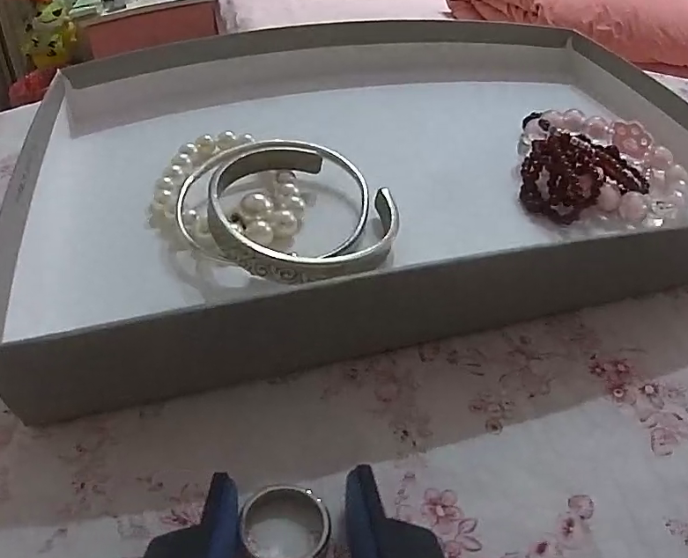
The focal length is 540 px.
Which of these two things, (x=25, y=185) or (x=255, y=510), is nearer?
(x=255, y=510)

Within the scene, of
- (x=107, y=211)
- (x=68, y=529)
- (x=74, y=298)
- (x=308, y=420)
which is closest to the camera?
(x=68, y=529)

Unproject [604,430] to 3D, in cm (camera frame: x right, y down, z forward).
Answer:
(7.6, 4.1, 13.8)

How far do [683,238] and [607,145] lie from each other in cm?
9.7

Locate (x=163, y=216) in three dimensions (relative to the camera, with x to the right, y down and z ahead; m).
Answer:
(-0.069, -0.026, 0.201)

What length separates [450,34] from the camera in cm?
30.8

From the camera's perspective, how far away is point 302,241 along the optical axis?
0.19 meters

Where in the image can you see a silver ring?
(284, 529)

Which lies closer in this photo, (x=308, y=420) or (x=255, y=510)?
(x=255, y=510)

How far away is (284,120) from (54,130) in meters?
0.11

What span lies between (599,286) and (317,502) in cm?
11.3

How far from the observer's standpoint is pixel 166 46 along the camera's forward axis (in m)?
0.27

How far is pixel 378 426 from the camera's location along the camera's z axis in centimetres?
13.8

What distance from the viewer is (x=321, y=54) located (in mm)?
292

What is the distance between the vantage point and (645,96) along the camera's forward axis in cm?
27.8

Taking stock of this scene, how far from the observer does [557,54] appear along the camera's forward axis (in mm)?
328

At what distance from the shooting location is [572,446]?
0.440 ft
